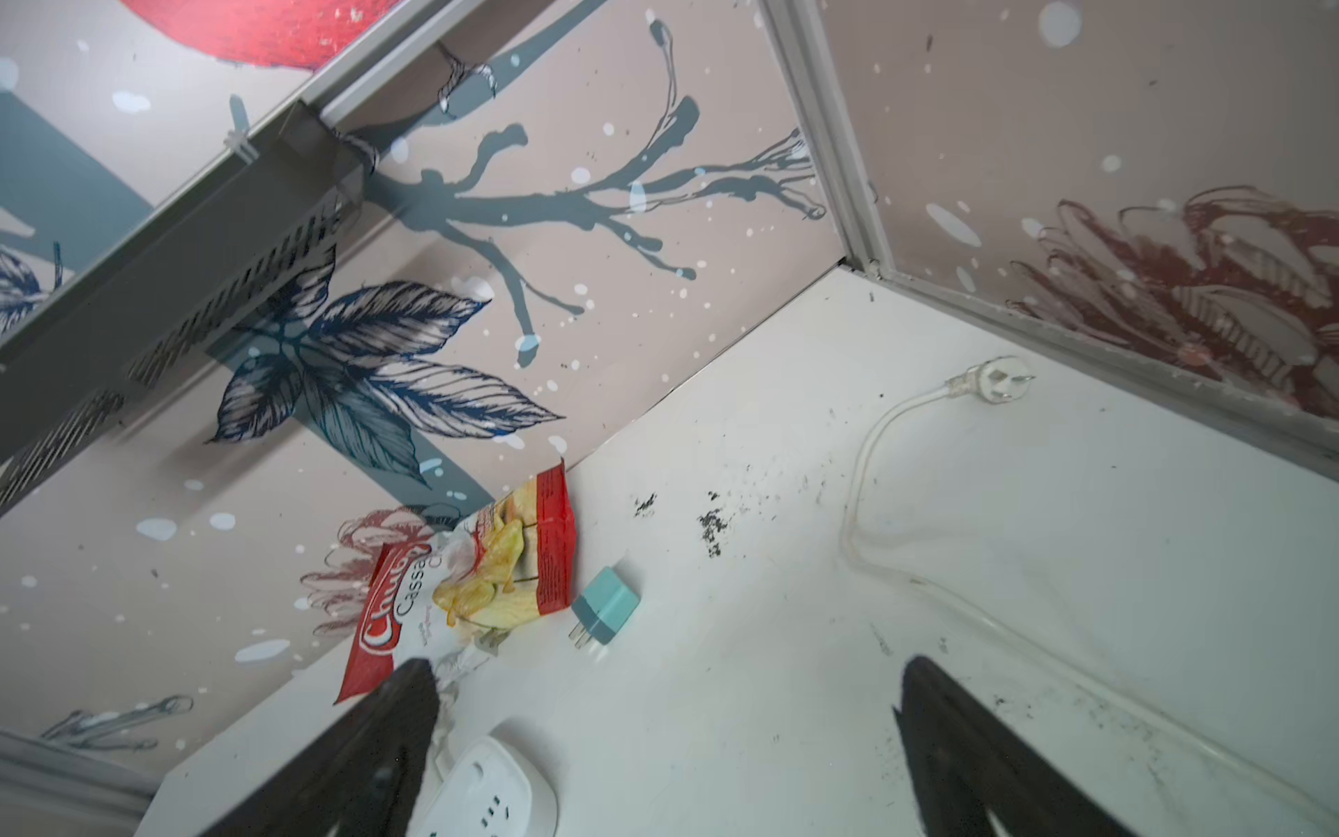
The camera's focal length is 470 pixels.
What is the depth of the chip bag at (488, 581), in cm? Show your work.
True size ~ 25.5 cm
Edges: (353, 643), (574, 542)
Apparent size = sqrt((574 - 353)**2 + (643 - 542)**2) = 243 px
Distance from the camera = focal length * true size / apparent size = 470 * 25.5 / 243 = 49.3 cm
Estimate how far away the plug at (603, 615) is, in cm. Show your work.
True size ~ 4.4 cm
Edges: (579, 595), (619, 629)
Apparent size = sqrt((619 - 579)**2 + (629 - 595)**2) = 52 px
Distance from the camera = focal length * true size / apparent size = 470 * 4.4 / 52 = 39.8 cm
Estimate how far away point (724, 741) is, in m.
0.297
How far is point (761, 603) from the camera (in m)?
0.345
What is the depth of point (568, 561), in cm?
46.7
